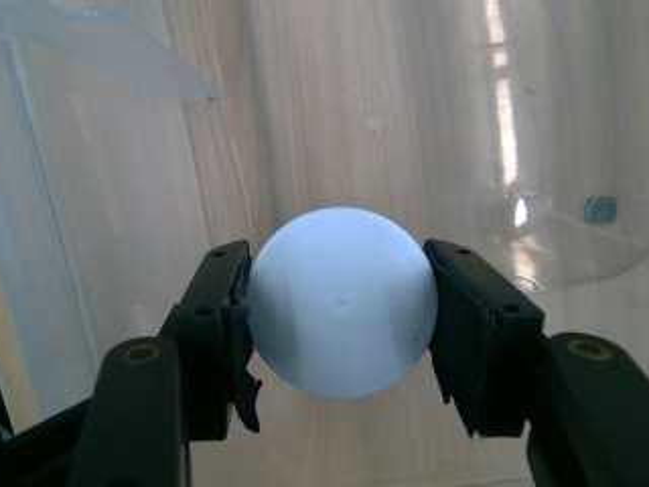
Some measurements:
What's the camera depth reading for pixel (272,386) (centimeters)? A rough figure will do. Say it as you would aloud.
Eighteen centimetres.
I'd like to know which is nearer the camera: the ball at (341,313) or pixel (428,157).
The ball at (341,313).
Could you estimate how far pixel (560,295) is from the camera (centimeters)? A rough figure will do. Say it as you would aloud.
Eighteen centimetres.
